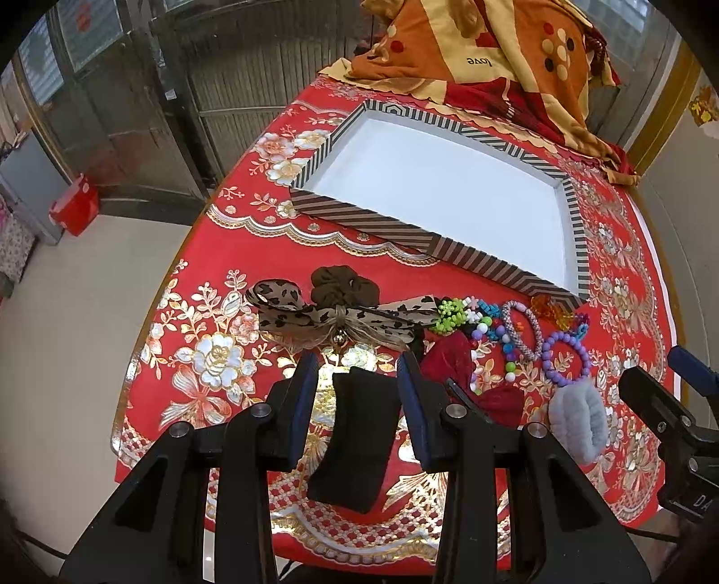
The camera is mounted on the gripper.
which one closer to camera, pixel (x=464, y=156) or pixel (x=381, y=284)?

pixel (x=381, y=284)

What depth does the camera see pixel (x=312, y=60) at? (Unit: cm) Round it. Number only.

61

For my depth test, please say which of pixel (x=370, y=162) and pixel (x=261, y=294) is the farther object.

pixel (x=370, y=162)

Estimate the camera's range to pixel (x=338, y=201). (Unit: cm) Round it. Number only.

24

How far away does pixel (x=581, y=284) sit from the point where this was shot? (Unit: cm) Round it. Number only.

23

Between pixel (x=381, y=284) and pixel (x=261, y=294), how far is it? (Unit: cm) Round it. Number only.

12

